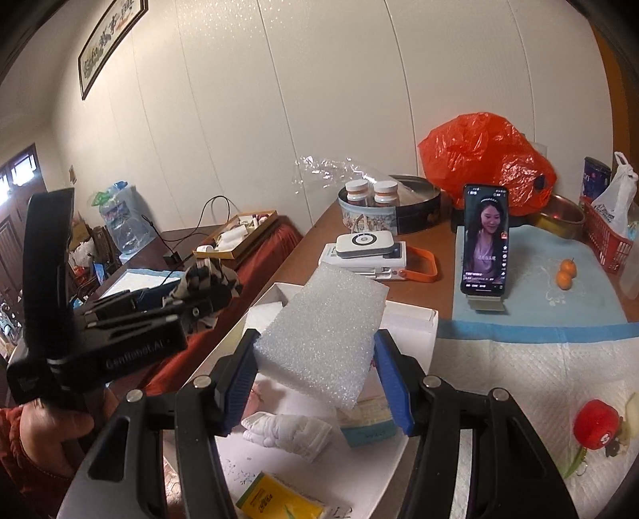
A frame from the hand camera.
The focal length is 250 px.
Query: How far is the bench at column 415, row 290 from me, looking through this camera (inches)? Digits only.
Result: 14.5
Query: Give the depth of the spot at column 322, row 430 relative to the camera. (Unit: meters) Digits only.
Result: 0.202
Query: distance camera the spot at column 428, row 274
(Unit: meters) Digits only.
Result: 0.386
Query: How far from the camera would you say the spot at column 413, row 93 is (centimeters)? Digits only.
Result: 51.6
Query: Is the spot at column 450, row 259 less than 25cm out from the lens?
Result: nope
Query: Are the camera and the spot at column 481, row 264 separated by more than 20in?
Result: nope
